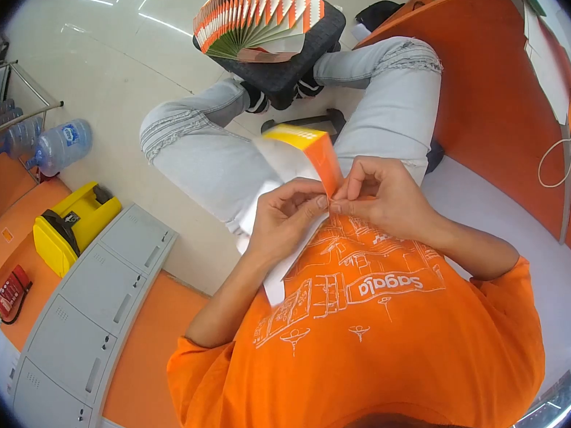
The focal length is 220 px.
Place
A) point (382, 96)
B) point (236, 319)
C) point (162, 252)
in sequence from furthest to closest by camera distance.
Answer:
1. point (162, 252)
2. point (382, 96)
3. point (236, 319)

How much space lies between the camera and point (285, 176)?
361 millimetres

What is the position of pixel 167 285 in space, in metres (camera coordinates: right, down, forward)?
(-0.897, 0.537, 1.450)

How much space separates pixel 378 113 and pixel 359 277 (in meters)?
0.32

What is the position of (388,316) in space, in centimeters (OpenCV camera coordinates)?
(9.8, 9.8, 18.0)

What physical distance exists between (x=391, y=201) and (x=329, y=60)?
53.3cm

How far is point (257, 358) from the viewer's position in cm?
19.2

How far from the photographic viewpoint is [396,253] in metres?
0.25

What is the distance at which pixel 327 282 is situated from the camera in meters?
0.25

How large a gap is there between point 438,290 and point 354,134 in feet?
1.11

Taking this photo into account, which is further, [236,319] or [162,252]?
[162,252]

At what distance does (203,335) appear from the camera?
0.975 ft

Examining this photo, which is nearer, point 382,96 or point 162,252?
point 382,96

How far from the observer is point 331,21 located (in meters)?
0.35

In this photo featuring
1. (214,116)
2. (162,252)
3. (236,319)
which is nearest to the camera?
(236,319)

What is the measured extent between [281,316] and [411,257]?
0.17 m

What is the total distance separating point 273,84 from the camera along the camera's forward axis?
1.481ft

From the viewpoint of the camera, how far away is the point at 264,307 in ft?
0.96

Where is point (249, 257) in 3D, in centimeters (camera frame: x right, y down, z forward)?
(-4.7, 5.7, 28.6)

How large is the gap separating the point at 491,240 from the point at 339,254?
0.22m

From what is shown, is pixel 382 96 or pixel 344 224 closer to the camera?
pixel 344 224

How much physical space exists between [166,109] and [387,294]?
0.46 m

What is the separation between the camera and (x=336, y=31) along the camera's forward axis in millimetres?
376
